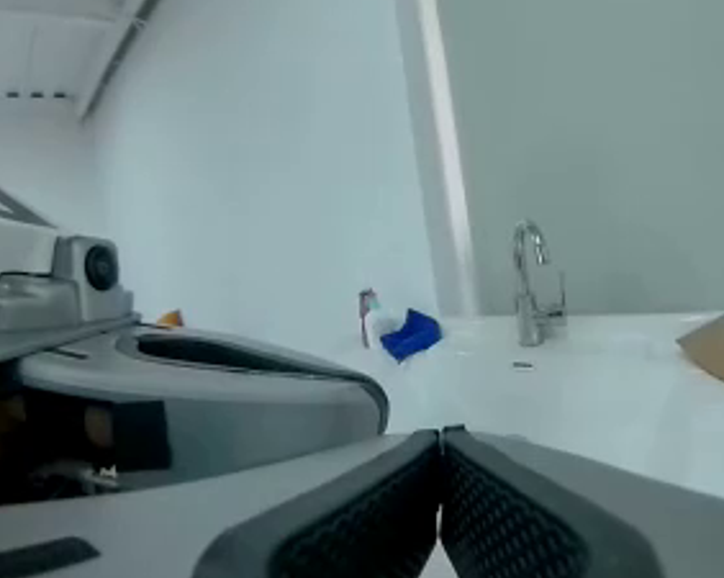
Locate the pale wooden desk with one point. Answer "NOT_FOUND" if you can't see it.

NOT_FOUND

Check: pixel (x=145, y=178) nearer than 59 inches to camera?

no

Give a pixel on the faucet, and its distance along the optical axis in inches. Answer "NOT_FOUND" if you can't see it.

(x=530, y=283), 27.8 inches

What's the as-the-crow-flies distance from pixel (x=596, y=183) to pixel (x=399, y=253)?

About 20.9 inches.

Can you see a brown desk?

no

